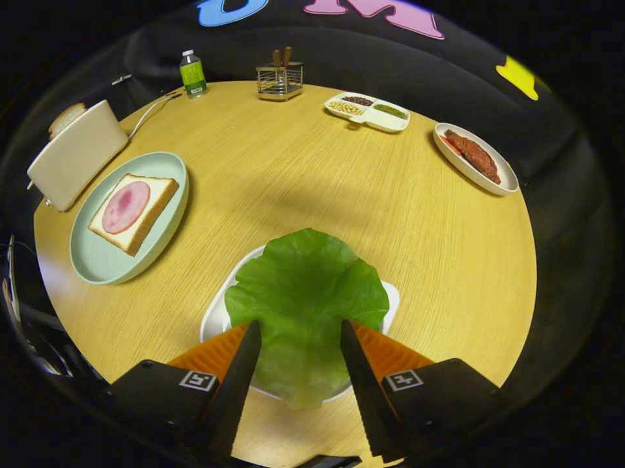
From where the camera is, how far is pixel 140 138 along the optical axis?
1.139 ft

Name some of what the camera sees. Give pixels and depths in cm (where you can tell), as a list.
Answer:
- cream toaster (77, 153)
- small green bottle (193, 73)
- pale green plate (97, 266)
- white tray (214, 318): 16.4 cm
- large green lettuce leaf (306, 292)
- wire holder (279, 79)

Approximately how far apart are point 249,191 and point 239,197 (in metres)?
0.015

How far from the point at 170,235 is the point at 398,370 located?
9.36 inches

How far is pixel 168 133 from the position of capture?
0.342 metres

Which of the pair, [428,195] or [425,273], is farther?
[428,195]

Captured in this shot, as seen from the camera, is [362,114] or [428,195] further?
[362,114]

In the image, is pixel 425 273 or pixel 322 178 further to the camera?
pixel 322 178

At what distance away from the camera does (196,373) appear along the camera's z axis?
0.203ft

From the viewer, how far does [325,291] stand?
0.149 metres

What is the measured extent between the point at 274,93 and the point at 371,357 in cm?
50.3

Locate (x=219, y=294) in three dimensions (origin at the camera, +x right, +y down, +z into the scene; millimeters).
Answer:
(-85, 62, 174)

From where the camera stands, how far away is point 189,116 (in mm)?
376

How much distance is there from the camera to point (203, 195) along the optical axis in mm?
245

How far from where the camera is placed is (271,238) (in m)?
0.213

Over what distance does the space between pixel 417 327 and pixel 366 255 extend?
0.311 feet

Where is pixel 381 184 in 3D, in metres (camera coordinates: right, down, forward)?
(0.085, -0.070, 0.250)

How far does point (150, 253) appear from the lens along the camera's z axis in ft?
0.552
